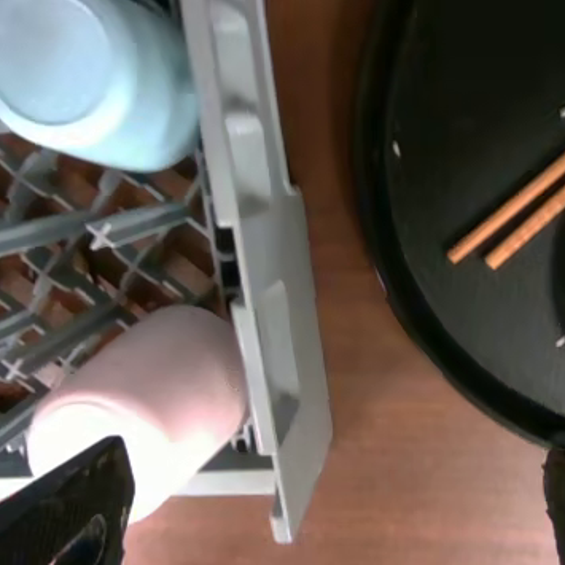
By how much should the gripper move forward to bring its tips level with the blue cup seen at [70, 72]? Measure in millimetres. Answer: The blue cup seen at [70, 72]: 114 mm.
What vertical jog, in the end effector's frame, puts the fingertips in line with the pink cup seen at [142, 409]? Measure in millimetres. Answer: Shift 51 mm down.
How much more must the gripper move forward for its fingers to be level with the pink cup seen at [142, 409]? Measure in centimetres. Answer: About 7.5 cm.
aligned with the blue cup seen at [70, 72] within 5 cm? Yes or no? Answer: No
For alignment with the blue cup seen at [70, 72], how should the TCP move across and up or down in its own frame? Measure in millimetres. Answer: Move 91 mm left and 59 mm up.
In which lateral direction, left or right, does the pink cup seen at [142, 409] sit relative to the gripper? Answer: Left, no doubt.
